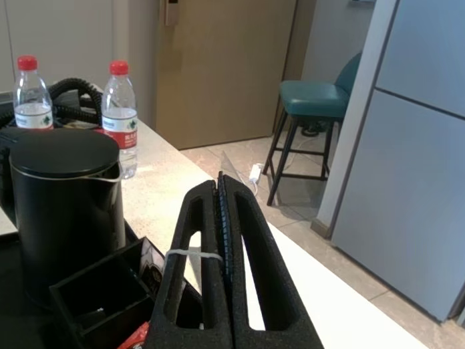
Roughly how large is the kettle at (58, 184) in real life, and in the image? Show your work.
Real span ≈ 17.2 cm
Edge pixels: (55, 129), (64, 278)
Span in the image = √((64 - 55)² + (278 - 129)²) = 149 px
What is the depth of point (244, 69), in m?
2.870
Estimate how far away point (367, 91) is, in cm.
163.4
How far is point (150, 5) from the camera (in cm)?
241.4
